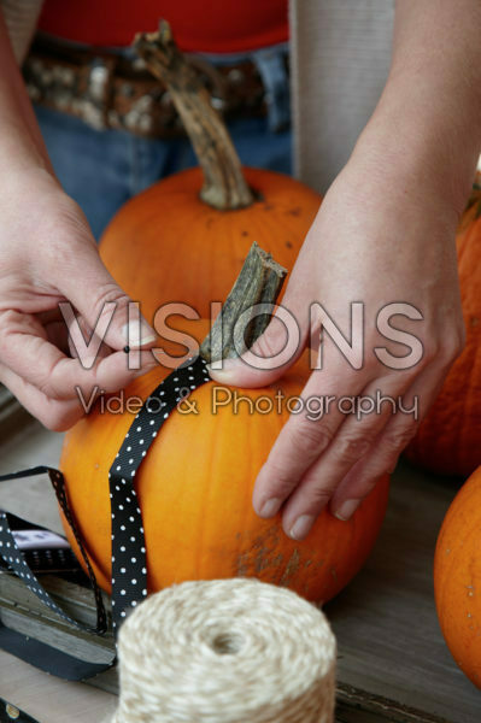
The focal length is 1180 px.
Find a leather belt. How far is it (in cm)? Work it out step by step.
Location: (132, 89)
Edge pixels: (25, 80), (264, 101)
Size in pixels = √((264 − 25)² + (101 − 80)²) = 240 px
True size ≈ 17.3 cm
Depth = focal length × true size / size in pixels = 1180 × 17.3 / 240 = 85.1 cm
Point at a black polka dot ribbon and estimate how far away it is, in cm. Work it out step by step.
Location: (125, 485)
Edge pixels: (113, 627), (188, 359)
Size in pixels = √((188 − 113)² + (627 − 359)²) = 278 px
True size ≈ 13.7 cm
Depth = focal length × true size / size in pixels = 1180 × 13.7 / 278 = 58.2 cm
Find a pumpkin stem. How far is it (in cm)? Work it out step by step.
Location: (197, 119)
Edge pixels: (153, 33), (240, 206)
Size in pixels = √((240 − 153)² + (206 − 33)²) = 194 px
True size ≈ 12.8 cm
Depth = focal length × true size / size in pixels = 1180 × 12.8 / 194 = 77.9 cm
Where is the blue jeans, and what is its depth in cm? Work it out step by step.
Location: (157, 159)
Edge pixels: (58, 174), (287, 116)
Size in pixels = √((287 − 58)² + (174 − 116)²) = 236 px
True size ≈ 18.1 cm
Depth = focal length × true size / size in pixels = 1180 × 18.1 / 236 = 90.5 cm
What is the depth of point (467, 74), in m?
0.595
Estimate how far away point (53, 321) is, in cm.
63.1
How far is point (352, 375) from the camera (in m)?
0.545
